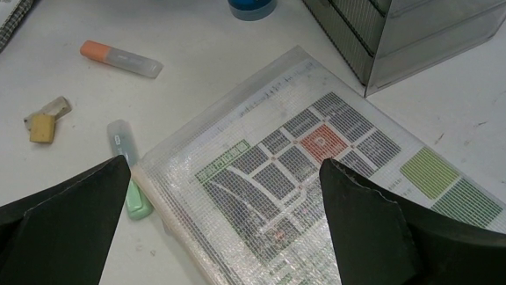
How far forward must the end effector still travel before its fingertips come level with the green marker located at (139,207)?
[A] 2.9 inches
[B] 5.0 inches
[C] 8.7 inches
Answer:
[A] 2.9 inches
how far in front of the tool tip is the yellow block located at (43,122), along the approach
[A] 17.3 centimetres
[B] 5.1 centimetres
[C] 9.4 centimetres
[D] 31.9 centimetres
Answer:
[A] 17.3 centimetres
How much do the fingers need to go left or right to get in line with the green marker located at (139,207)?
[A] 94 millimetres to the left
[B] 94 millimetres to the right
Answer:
[A] 94 millimetres to the left
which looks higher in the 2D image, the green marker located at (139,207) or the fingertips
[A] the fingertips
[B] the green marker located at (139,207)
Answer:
[A] the fingertips
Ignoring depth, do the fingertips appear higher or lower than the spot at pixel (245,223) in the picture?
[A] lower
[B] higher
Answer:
[B] higher
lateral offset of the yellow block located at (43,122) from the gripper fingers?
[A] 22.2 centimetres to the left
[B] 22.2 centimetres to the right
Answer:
[A] 22.2 centimetres to the left
